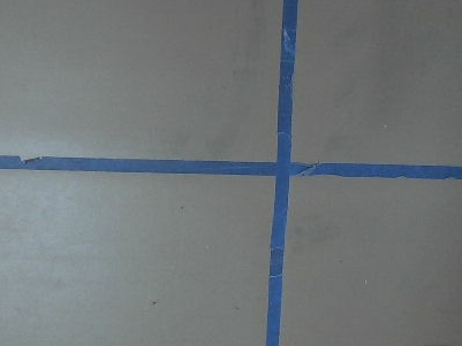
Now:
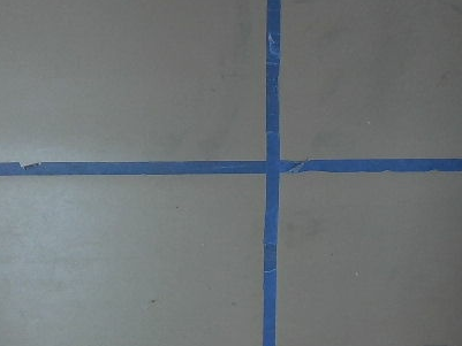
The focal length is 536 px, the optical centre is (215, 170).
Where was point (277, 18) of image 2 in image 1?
[293, 14]
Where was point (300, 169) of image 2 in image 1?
[311, 172]
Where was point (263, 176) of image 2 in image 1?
[272, 178]
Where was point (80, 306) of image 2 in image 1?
[79, 305]
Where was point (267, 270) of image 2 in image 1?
[274, 275]
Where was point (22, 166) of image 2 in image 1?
[22, 159]
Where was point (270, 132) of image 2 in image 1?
[281, 133]
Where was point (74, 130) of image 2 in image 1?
[77, 124]
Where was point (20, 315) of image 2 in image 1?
[17, 312]
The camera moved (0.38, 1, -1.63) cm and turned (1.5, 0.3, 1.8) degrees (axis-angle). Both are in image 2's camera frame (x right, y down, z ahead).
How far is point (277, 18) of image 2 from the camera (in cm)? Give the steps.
Same point in image 1: (293, 14)
Lens distortion: small
Corrected for the turn = (293, 14) rotated by (-1.5, -0.3, -1.8) degrees = (285, 27)
Disparity in y = 27 - 18 = 9 px, too small to triangulate
Depth by eye ≈ 38.2 cm
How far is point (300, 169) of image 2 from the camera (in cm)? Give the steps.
Same point in image 1: (311, 172)
Lens distortion: small
Corrected for the turn = (311, 172) rotated by (-1.5, -0.3, -1.8) degrees = (308, 183)
Disparity in y = 183 - 169 = 14 px
Pixels from centre = 183 - 170 = 13 px
Depth = (focal length × move down - pixels from centre × move ahead) / disparity = (536 × 1 - 13 × (-1.63)) / 14 = (536 - (-21.19)) / 14 = 557.19 / 14 = 39.8 cm
